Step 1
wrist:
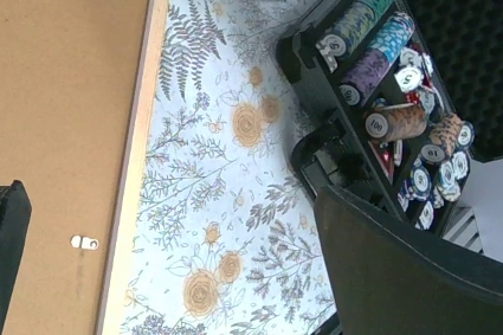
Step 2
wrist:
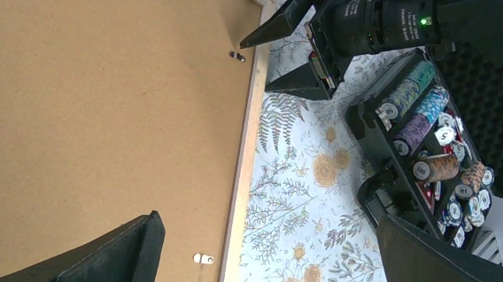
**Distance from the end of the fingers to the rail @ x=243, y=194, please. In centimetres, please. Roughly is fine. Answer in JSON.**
{"result_cm": 28}

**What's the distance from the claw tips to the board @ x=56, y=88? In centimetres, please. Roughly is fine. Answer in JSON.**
{"result_cm": 27}

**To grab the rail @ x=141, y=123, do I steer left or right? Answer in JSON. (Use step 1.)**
{"result": "left"}

